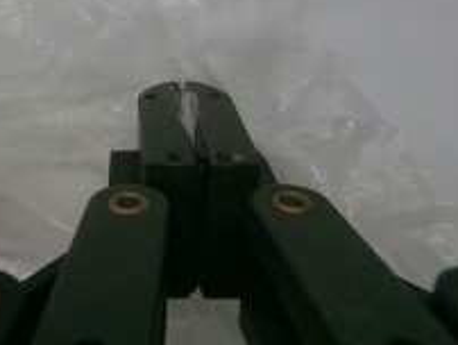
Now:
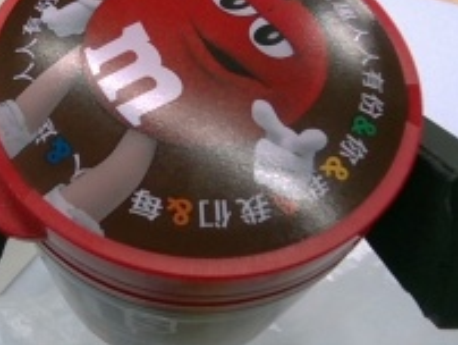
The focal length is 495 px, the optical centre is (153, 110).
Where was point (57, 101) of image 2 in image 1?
moved
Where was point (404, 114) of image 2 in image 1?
moved
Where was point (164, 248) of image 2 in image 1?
moved
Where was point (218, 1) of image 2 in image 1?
out of view
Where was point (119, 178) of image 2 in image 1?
moved
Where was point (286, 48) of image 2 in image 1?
out of view
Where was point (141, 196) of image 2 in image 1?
moved
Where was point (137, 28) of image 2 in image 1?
out of view
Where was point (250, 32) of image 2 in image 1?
out of view
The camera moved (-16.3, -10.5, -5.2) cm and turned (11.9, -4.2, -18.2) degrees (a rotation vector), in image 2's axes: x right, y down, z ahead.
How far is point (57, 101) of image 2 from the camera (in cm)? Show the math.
Same point in image 1: it moved, so can't triangulate
Estimated depth ≈ 7.2 cm
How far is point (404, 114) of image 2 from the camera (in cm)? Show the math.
Same point in image 1: it moved, so can't triangulate
Estimated depth ≈ 7.2 cm
